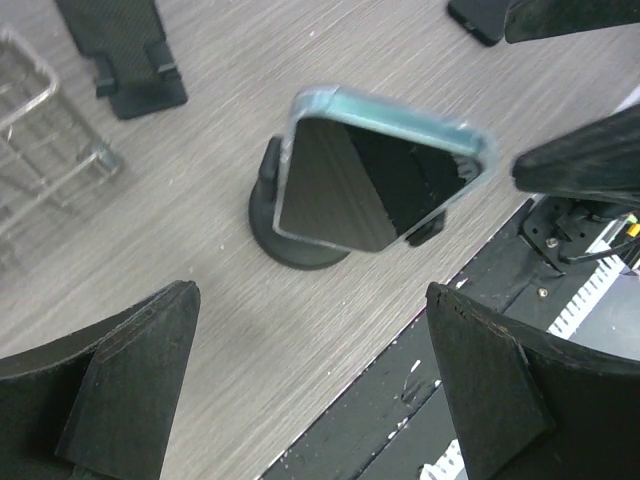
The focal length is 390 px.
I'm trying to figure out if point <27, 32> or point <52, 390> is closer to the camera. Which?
Point <52, 390>

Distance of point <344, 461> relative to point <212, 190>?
~27.2cm

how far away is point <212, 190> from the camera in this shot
~36.9cm

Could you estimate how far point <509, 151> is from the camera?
~43.3cm

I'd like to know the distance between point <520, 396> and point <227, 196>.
~32.6cm

